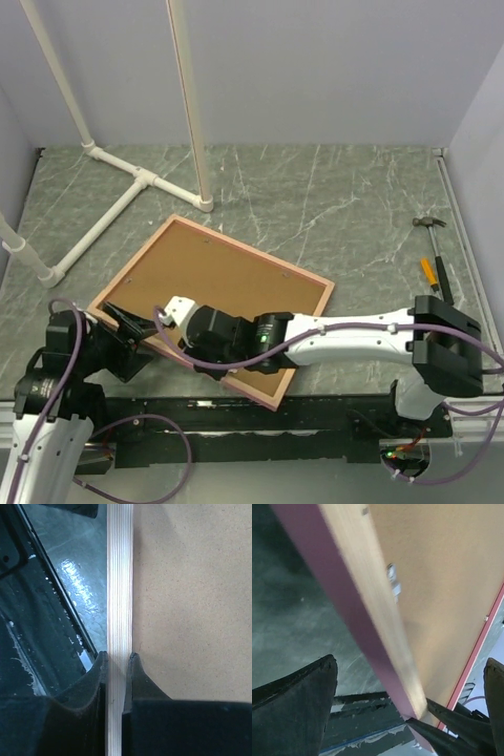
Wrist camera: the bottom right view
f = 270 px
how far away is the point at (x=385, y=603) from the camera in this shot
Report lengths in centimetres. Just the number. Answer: 12
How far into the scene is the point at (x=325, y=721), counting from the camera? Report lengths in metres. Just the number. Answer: 0.14
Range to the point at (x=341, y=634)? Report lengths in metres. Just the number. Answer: 0.23
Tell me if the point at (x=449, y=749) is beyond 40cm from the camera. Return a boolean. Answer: False
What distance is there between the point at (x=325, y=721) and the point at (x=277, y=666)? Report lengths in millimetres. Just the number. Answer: 81
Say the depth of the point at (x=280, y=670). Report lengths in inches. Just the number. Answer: 8
